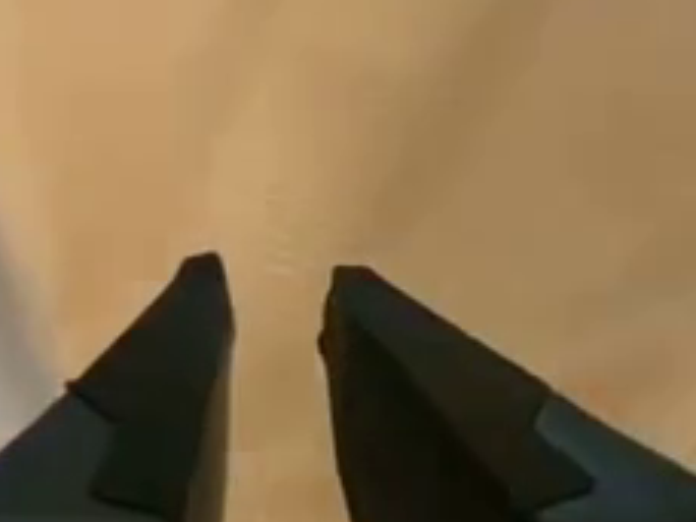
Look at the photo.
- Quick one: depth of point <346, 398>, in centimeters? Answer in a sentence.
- The range from the camera to point <346, 398> is 10 centimeters.
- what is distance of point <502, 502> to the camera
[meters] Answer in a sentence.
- The depth of point <502, 502> is 0.07 meters.
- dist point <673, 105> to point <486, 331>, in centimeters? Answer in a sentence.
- Point <673, 105> and point <486, 331> sit about 5 centimeters from each other.
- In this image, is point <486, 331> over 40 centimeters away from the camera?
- no
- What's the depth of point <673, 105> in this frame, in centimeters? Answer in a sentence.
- Point <673, 105> is at a depth of 19 centimeters.
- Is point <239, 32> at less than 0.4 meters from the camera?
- yes
